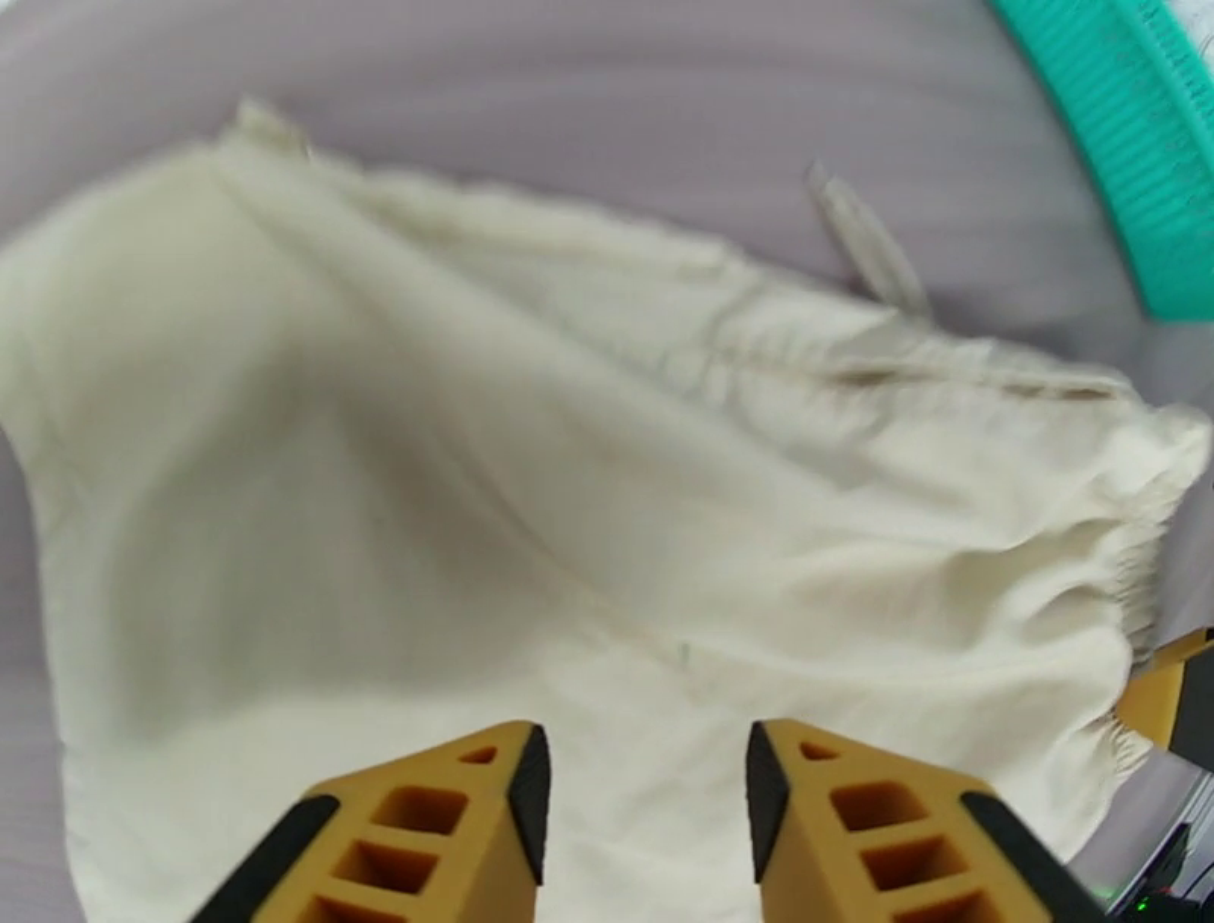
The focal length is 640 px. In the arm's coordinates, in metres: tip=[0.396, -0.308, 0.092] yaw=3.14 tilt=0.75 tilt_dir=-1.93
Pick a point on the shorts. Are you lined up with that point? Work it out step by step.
Shorts: at (607, 501)
Where the gripper would land, going straight down: (540, 688)
Error right in the image ≈ 0.018 m
Error up in the image ≈ 0.051 m
Image right, in the arm's axes = (cos(yaw), sin(yaw)) = (cos(3.14), sin(3.14)) = (-1.000, 0.002)
Image up, in the arm's axes = (-sin(yaw), cos(yaw)) = (-0.002, -1.000)
Move = error right × image right + error up × image up = 0.018 × (-1.000, 0.002) + 0.051 × (-0.002, -1.000) = (-0.018, -0.051) m
Target = tip + move = (0.396, -0.308) + (-0.018, -0.051) = (0.378, -0.359) m
Distance to move = √((-0.018)² + (-0.051)²) = 0.054 m
Lined up (within 0.02 m)? 0.054 ≥ 0.02, so no
